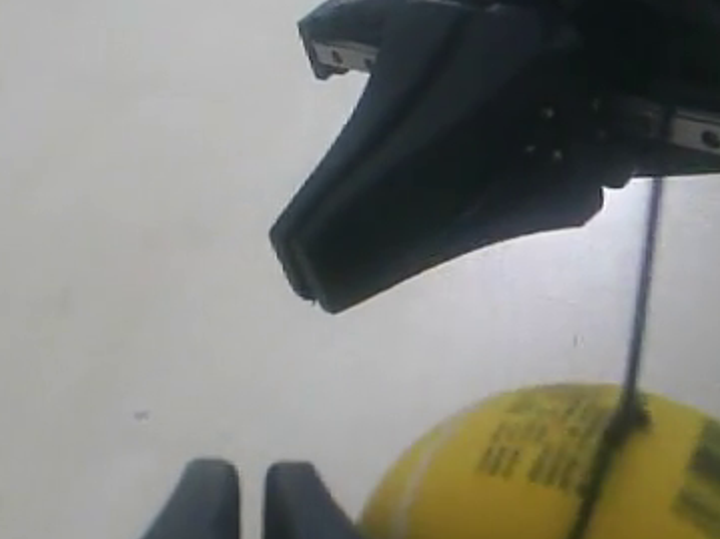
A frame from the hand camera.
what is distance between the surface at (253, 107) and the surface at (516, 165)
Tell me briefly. Looks like 34.9 centimeters.
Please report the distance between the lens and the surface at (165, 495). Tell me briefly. It's 32.0 centimeters away.
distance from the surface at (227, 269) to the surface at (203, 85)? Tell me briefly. roughly 17.9 centimeters
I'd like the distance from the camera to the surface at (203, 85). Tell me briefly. That's 56.0 centimeters.
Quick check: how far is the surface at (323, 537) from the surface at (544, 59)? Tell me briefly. My estimate is 13.2 centimeters.
